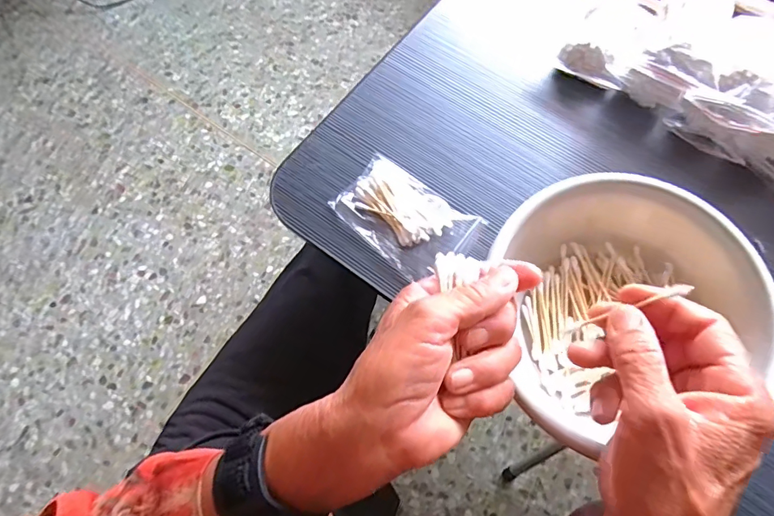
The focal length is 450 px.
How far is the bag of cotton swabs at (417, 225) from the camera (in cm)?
37.8
